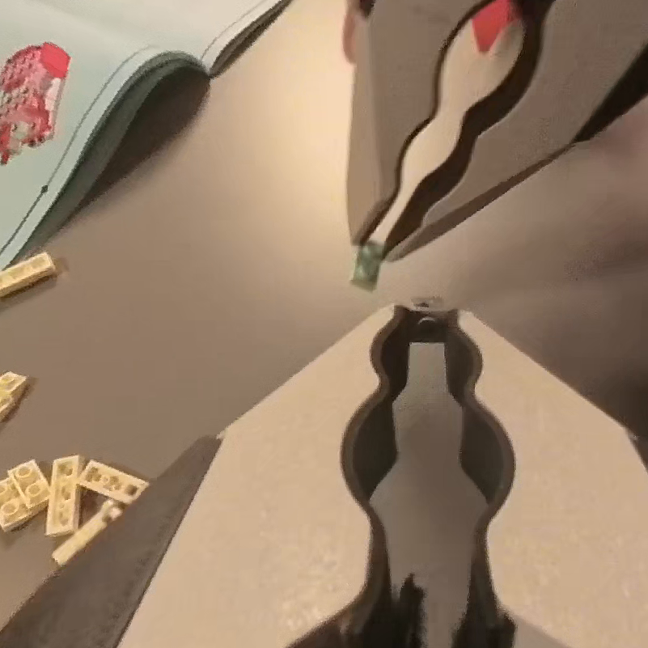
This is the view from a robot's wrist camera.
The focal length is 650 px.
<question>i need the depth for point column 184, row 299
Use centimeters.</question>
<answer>roughly 25.1 centimeters</answer>
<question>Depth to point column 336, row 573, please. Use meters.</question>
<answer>roughly 0.074 meters</answer>
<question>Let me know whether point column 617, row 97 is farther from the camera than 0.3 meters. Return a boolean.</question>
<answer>false</answer>
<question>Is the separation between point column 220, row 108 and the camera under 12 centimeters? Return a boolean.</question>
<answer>false</answer>
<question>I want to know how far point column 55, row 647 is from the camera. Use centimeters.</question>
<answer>roughly 7.0 centimeters</answer>
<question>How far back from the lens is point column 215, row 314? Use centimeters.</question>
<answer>roughly 24.4 centimeters</answer>
